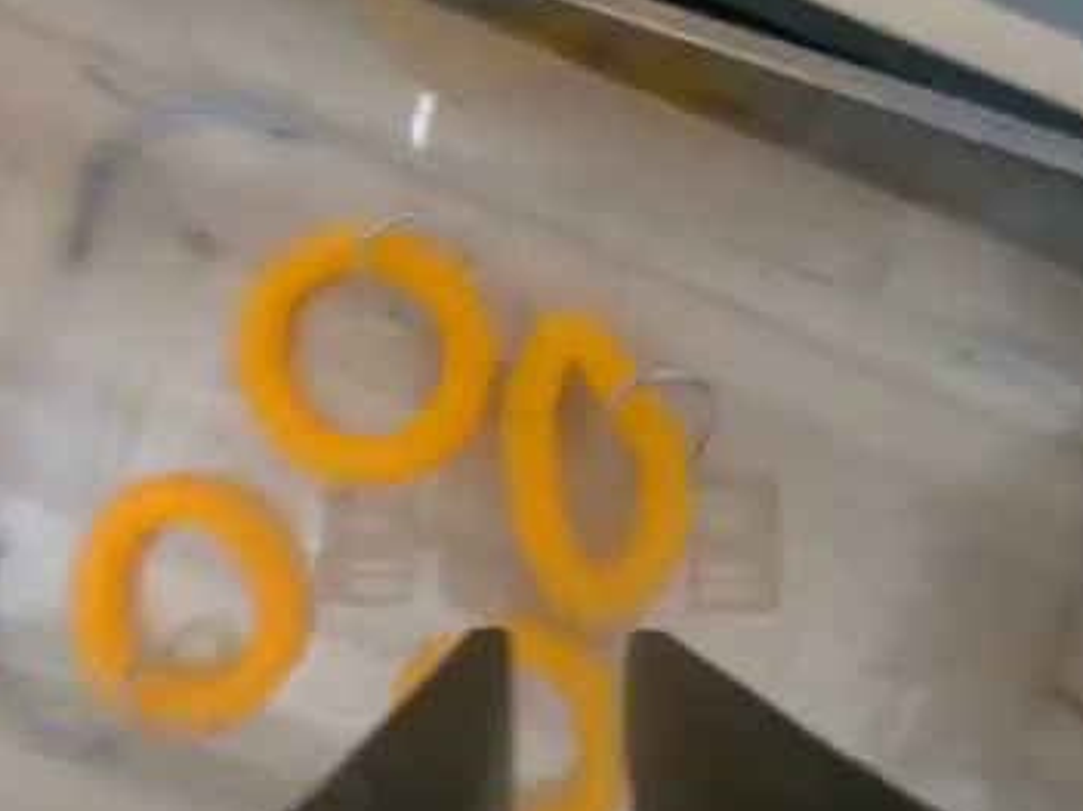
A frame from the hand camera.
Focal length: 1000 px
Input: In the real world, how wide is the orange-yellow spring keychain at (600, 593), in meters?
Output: 0.038
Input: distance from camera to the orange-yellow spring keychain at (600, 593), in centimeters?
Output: 21.3
